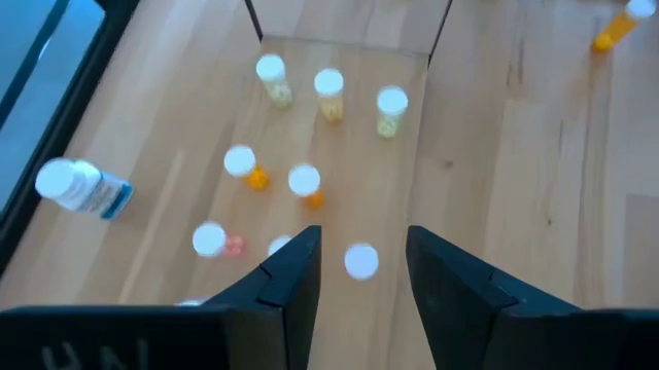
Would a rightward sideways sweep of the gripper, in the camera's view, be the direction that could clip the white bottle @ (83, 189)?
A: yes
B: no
B
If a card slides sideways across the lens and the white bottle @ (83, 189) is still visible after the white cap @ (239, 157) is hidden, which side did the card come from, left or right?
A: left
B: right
B
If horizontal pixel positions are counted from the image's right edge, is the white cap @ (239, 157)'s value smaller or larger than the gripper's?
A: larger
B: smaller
A
